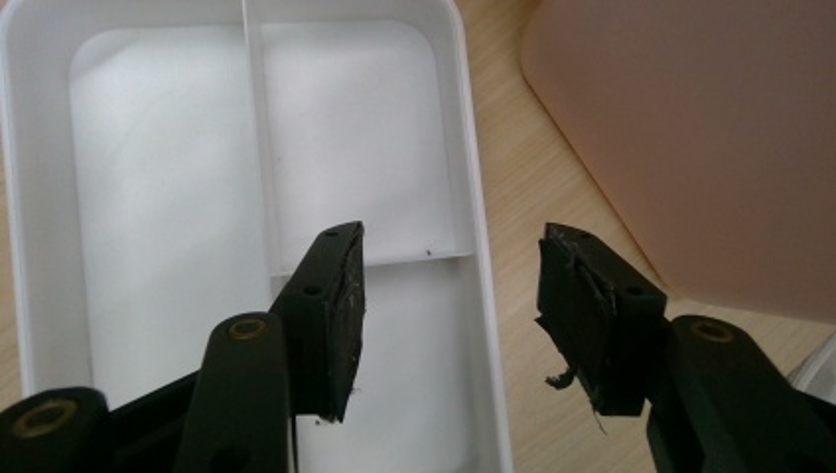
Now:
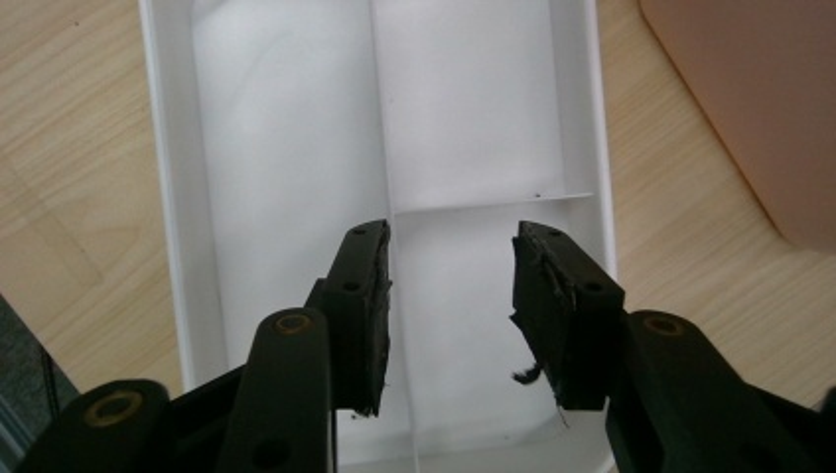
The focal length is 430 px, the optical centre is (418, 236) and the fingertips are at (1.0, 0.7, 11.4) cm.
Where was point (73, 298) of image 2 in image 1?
out of view
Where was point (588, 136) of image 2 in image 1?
[468, 198]
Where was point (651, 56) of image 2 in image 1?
[535, 117]
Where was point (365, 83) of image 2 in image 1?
[252, 143]
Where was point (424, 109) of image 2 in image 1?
[313, 169]
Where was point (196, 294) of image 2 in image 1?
[56, 374]
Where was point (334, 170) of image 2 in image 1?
[219, 231]
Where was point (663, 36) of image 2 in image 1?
[543, 99]
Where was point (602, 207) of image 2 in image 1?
[480, 269]
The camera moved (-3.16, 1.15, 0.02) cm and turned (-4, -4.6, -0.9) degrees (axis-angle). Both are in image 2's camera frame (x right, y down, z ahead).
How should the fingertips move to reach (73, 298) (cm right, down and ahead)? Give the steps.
Same point in image 1: out of view, so can't triangulate
Depth ≈ 17.4 cm
Right of the camera = (x - centre x) · depth / focal length = (73 - 418) · 17.4 / 430 = -14.0 cm
Down from the camera = (y - centre y) · depth / focal length = (298 - 236) · 17.4 / 430 = 2.5 cm
From the fingertips = (right, down, depth) - fingertips = (-14.0, 2.5, 17.4) - (1.0, 0.7, 11.4) = (-15.0, 1.8, 6.0) cm
Between the fingers? no
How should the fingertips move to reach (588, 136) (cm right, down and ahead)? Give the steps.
Same point in image 1: (468, 198)
Lens distortion: small
Corrected for the turn = (468, 198) rotated by (4, 4.6, 0.9) degrees = (505, 168)
Parallax in x = 505 - 588 = -83 px
Pixels from centre = 505 - 418 = 87 px
Depth = (focal length · move right - pixels from centre · move ahead) / parallax = (430 · (-3.16) - 87 · 0.02) / (-83) = (-1358.8 - 1.74) / (-83) = -1360.54 / (-83) = 16.4 cm
Right of the camera = (x - centre x) · depth / focal length = (588 - 418) · 16.4 / 430 = 6.5 cm
Down from the camera = (y - centre y) · depth / focal length = (136 - 236) · 16.4 / 430 = -3.8 cm
From the fingertips = (right, down, depth) - fingertips = (6.5, -3.8, 16.4) - (1.0, 0.7, 11.4) = (5.5, -4.5, 5.0) cm
Between the fingers? no
